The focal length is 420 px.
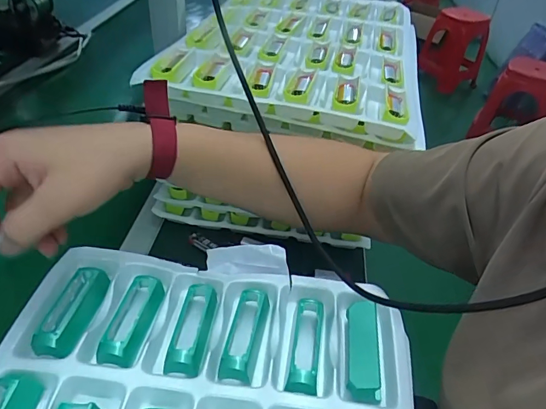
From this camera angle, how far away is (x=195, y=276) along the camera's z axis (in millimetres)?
395

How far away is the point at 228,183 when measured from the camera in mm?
367

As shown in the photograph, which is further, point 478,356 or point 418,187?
point 418,187

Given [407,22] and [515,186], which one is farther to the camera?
[407,22]

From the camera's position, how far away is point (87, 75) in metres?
1.18

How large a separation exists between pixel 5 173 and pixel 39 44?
96.0 centimetres

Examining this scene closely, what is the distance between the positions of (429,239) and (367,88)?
23.8cm

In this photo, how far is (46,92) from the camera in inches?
46.34

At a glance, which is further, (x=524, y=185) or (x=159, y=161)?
(x=159, y=161)

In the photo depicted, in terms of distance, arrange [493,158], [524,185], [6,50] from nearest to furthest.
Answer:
[524,185]
[493,158]
[6,50]

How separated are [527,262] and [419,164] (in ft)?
0.43

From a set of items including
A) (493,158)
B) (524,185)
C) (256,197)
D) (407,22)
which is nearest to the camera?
(524,185)

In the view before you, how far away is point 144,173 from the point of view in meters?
0.34

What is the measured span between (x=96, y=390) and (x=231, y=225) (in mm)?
316

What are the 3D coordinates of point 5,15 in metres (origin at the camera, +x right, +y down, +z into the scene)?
(-0.642, -0.455, 1.024)

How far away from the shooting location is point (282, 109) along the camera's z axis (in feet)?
1.47

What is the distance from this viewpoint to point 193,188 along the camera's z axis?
0.37 m

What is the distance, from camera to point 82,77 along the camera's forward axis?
118.1 centimetres

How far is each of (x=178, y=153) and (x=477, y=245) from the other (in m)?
0.24

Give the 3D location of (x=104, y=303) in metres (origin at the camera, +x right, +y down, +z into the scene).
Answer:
(-0.144, 0.085, 0.360)

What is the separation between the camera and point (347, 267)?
608 millimetres

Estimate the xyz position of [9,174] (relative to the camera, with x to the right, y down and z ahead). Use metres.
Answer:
(-0.178, -0.020, 0.286)

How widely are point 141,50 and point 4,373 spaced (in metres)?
0.99
